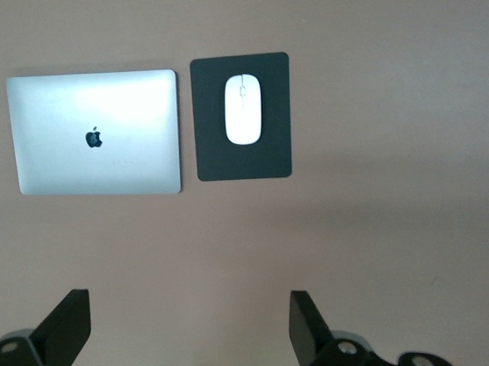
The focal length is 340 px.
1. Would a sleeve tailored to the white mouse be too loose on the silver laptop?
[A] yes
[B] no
B
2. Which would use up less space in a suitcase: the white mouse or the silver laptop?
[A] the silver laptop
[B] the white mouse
B
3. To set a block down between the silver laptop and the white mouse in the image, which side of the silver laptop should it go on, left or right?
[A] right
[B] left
A
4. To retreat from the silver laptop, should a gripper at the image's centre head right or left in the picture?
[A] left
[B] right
B
